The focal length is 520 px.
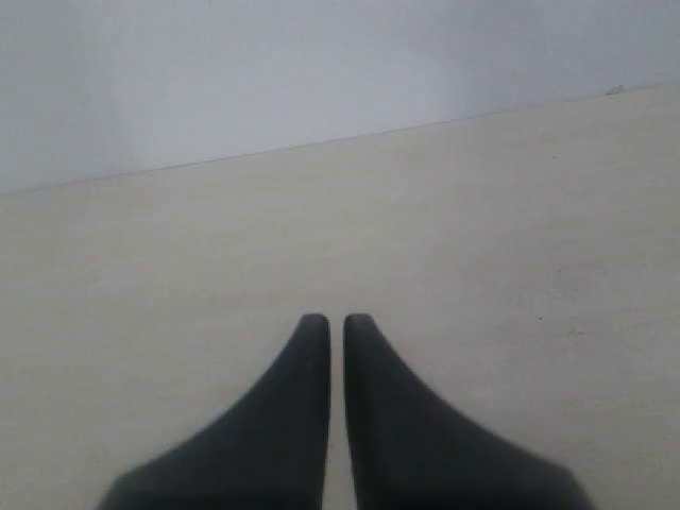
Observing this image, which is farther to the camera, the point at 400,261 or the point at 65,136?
the point at 65,136

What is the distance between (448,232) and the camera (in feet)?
1.537

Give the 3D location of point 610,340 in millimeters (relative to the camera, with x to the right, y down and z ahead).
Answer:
(175, 70, 339)

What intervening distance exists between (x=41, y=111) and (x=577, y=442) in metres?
0.635

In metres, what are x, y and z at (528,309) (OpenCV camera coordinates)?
(0.135, 0.056, 0.373)

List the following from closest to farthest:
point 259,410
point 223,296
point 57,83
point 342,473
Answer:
1. point 259,410
2. point 342,473
3. point 223,296
4. point 57,83

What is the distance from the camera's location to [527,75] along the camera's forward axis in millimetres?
644

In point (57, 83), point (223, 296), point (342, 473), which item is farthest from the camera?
point (57, 83)

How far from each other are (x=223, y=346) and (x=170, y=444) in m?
0.081

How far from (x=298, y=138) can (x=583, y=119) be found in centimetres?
34.2

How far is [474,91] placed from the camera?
0.650 metres

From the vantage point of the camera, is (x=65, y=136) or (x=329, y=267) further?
(x=65, y=136)

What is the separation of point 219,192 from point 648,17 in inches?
21.20

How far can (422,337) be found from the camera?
366 mm

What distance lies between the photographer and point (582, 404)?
30.4 centimetres

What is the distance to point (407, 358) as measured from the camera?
35.1 cm

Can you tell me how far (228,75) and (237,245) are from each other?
0.226m

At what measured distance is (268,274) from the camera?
0.455 m

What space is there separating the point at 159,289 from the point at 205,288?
0.141 feet

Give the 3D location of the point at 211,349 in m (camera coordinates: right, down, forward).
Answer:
(-0.093, 0.087, 0.388)

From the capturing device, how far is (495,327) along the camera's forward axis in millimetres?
363

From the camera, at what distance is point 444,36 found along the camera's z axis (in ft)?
1.991

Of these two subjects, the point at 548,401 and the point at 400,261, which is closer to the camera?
the point at 548,401
